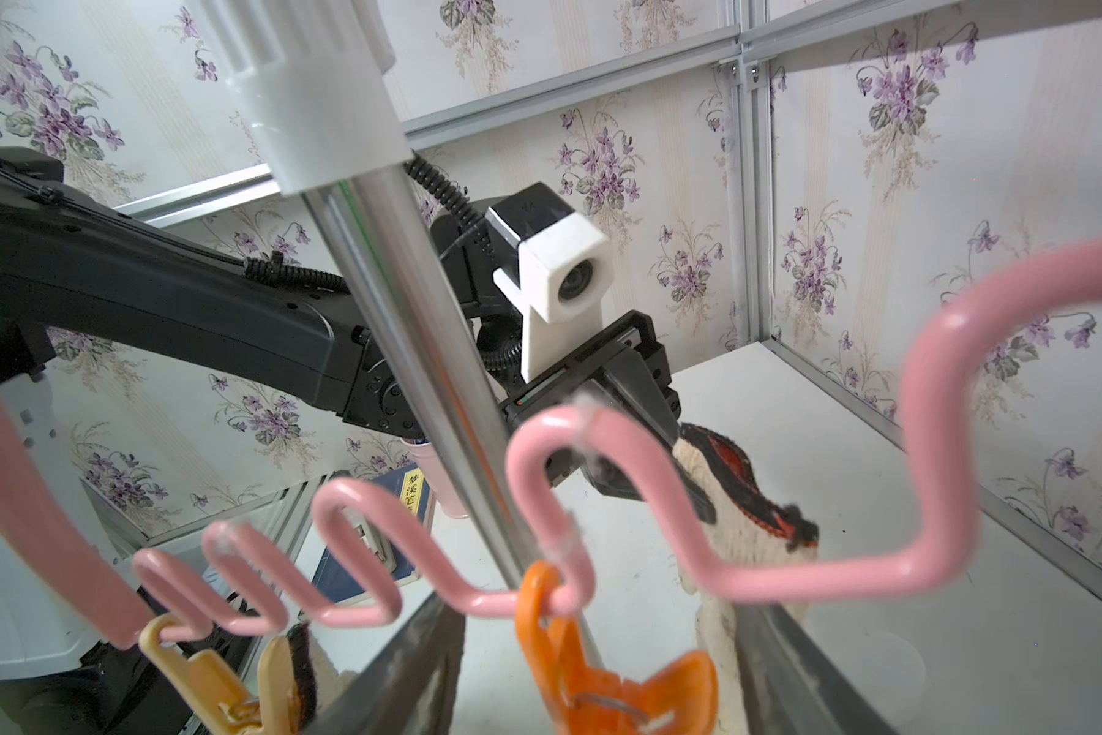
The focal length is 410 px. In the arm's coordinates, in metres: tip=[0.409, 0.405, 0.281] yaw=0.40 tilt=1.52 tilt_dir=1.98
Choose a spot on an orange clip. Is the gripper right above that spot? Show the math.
Orange clip: pixel (573, 693)
Where the gripper would land: below the picture
Offset right in the picture ≈ -0.005 m
Offset up in the picture ≈ -0.015 m, after correcting for the viewing angle (in raw pixels, the point is above the landing spot)
Picture right, in the arm's axes = (cos(yaw), sin(yaw)) = (cos(0.40), sin(0.40)) = (0.921, 0.389)
Picture up, in the arm's axes = (-sin(yaw), cos(yaw)) = (-0.389, 0.921)
Move = offset right × picture right + offset up × picture up = -0.005 × (0.921, 0.389) + (-0.015) × (-0.389, 0.921) = (0.001, -0.016) m
Goal = tip + move = (0.409, 0.405) + (0.001, -0.016) = (0.410, 0.389) m
Distance to move = √(0.001² + (-0.016)²) = 0.016 m
Lined up (within 0.02 m)? 0.016 < 0.02, so yes
